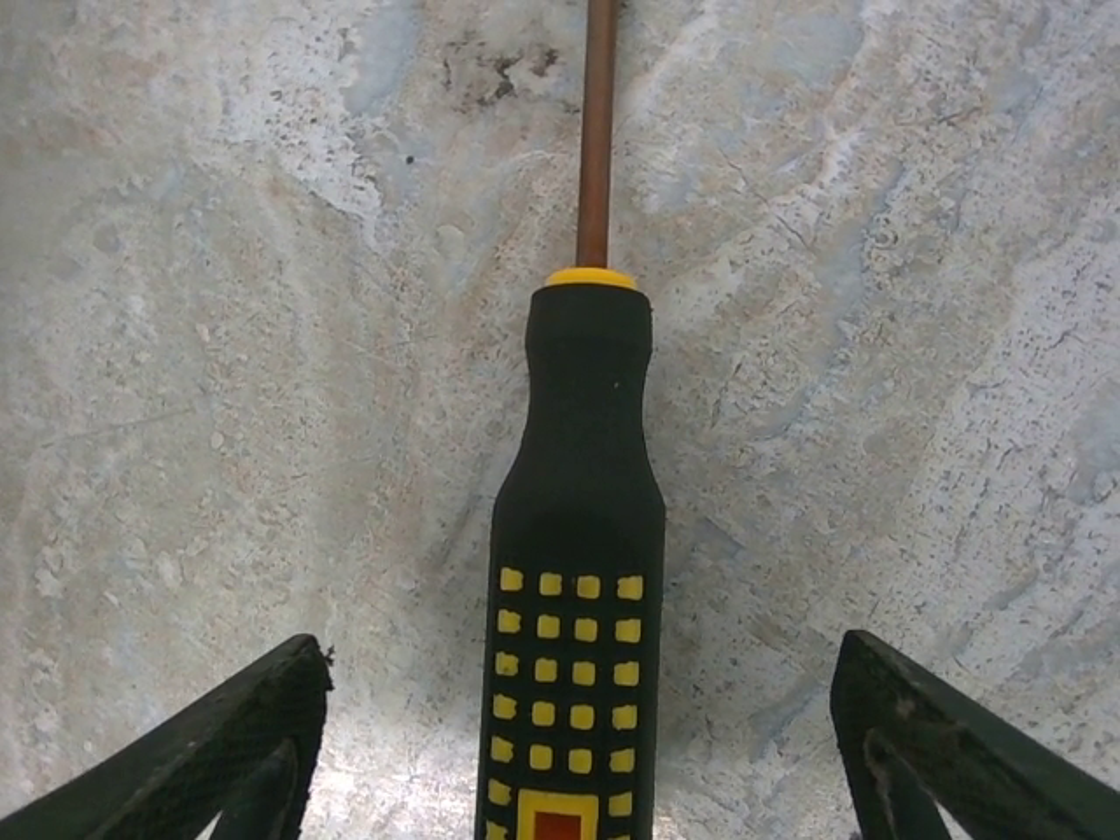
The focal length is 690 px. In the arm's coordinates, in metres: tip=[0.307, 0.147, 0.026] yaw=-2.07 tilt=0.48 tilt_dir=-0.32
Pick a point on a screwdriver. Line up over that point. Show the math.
Screwdriver: pixel (578, 578)
Going straight down, the gripper lands at: (581, 671)
Error right in the image ≈ 0.000 m
Error up in the image ≈ 0.014 m
Image right, in the arm's axes = (cos(yaw), sin(yaw)) = (cos(-2.07), sin(-2.07)) = (-0.479, -0.878)
Image up, in the arm's axes = (-sin(yaw), cos(yaw)) = (0.878, -0.479)
Move = error right × image right + error up × image up = 0.000 × (-0.479, -0.878) + 0.014 × (0.878, -0.479) = (0.012, -0.007) m
Target = tip + move = (0.307, 0.147) + (0.012, -0.007) = (0.319, 0.140) m
Length of the move = √(0.012² + (-0.007)²) = 0.014 m
Lined up before the move (within 0.02 m)? 0.014 < 0.02, so yes
